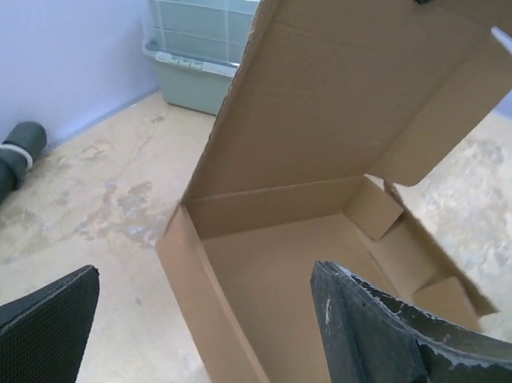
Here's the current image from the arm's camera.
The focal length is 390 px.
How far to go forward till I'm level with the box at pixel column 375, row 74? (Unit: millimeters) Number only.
183
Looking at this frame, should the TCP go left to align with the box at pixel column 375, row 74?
no
